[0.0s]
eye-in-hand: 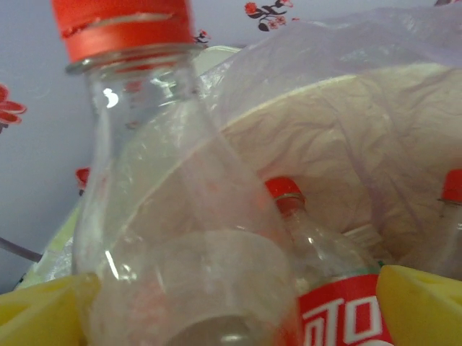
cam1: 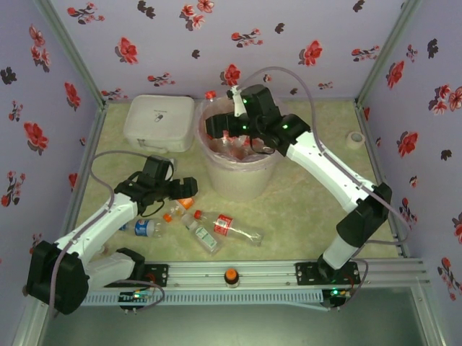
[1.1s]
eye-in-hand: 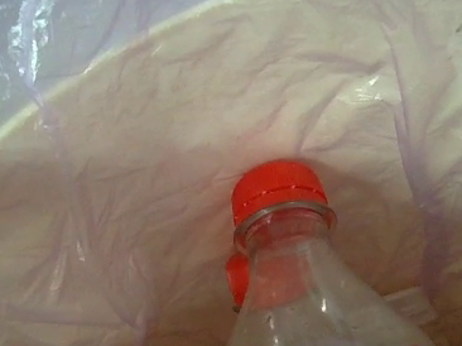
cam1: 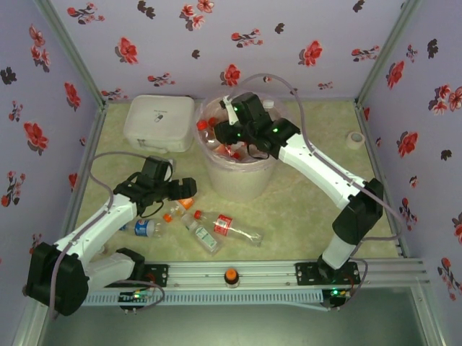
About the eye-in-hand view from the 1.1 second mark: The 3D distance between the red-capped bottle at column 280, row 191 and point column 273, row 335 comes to 4.3cm.
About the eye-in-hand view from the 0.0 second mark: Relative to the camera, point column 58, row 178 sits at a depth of 62.6cm.
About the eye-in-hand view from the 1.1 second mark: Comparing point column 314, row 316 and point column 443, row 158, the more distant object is point column 443, row 158.
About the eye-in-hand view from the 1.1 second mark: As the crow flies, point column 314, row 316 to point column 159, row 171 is 5.8cm.
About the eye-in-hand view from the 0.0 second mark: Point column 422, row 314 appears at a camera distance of 7.2cm.
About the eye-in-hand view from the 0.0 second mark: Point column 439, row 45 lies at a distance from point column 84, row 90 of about 65.5cm.
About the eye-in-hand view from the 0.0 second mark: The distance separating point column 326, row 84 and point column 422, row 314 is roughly 10.2cm.
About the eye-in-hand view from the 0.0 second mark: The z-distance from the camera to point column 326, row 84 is 13.6cm.
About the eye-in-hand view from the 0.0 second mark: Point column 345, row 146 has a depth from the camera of 16.9cm.
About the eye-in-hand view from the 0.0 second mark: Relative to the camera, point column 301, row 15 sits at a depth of 48.6cm.
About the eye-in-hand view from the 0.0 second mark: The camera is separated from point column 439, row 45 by 11.3cm.
